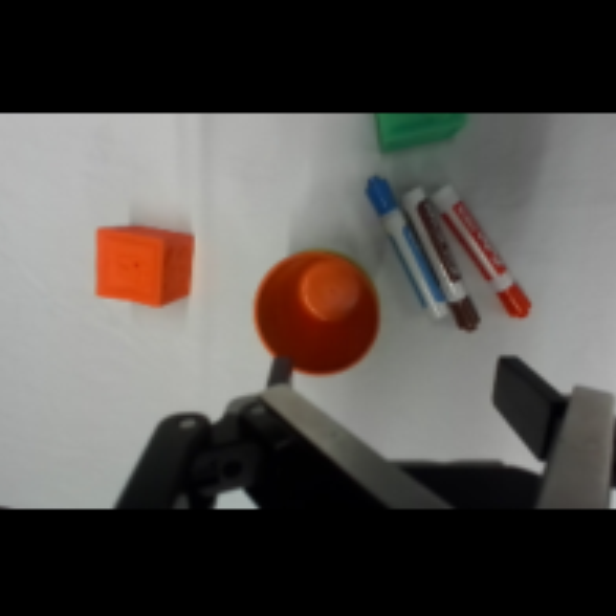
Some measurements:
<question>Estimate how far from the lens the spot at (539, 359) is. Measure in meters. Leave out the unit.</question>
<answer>0.321</answer>
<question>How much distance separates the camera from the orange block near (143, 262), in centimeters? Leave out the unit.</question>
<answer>30.4</answer>
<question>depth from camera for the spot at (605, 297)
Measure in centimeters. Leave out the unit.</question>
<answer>30.2</answer>
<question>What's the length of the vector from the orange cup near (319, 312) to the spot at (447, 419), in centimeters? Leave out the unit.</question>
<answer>15.6</answer>
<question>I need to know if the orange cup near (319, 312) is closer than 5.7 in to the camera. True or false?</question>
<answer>False</answer>
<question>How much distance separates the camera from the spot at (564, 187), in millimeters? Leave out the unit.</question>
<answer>289</answer>
